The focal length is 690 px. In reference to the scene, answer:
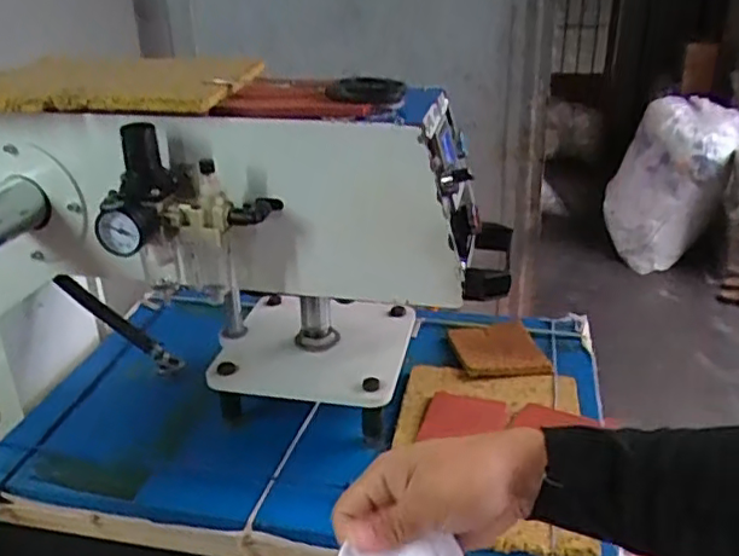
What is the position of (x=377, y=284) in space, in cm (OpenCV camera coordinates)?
(0.7, 0.6, 61.3)

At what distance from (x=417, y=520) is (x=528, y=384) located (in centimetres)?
40.0

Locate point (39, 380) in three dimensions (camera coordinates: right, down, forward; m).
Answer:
(-0.389, 0.120, 0.814)

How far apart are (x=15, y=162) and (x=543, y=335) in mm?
625

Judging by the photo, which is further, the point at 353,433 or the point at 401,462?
the point at 353,433

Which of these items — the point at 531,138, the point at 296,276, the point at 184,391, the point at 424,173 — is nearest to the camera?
the point at 424,173

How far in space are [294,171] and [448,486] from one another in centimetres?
30.0

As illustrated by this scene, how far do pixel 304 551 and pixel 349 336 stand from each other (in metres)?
0.229

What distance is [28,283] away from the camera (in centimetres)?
79.7

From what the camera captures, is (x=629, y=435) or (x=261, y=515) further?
(x=261, y=515)

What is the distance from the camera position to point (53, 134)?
24.56 inches

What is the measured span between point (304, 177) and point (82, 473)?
37.2cm

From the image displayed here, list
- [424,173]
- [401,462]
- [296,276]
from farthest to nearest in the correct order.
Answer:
1. [296,276]
2. [424,173]
3. [401,462]

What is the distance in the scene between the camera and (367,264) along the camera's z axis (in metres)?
0.608

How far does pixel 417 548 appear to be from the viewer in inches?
15.84

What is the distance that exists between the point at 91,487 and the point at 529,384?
0.465 metres

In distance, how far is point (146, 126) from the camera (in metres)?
0.566

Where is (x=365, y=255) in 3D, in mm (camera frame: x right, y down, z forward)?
(-4, -20, 605)

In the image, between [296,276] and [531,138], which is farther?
[531,138]

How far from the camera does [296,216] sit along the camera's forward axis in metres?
0.607

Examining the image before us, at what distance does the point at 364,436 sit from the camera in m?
0.694

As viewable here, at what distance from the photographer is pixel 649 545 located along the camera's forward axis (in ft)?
1.375

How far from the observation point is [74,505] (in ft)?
2.130
